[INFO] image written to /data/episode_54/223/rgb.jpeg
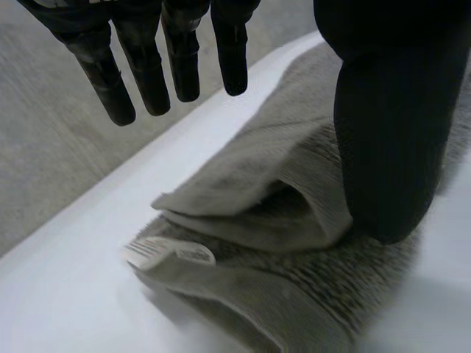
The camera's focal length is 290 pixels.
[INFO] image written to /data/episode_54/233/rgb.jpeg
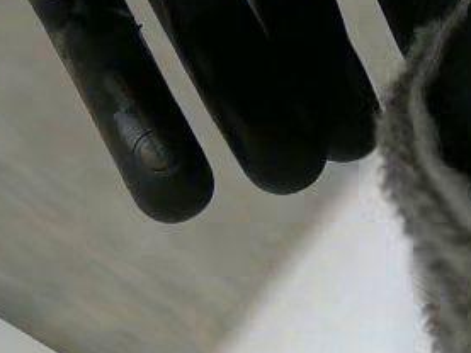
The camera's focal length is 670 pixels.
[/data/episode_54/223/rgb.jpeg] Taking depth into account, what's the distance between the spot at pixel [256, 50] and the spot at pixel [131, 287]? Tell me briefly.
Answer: Roughly 79.2 centimetres.
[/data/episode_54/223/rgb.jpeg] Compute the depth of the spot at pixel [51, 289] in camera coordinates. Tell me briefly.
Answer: Approximately 33.9 centimetres.
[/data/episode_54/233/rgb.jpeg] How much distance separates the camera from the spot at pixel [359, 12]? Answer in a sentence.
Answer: Its depth is about 66.5 centimetres.
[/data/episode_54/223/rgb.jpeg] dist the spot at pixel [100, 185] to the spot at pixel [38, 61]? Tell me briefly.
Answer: Around 26.0 centimetres, point to point.
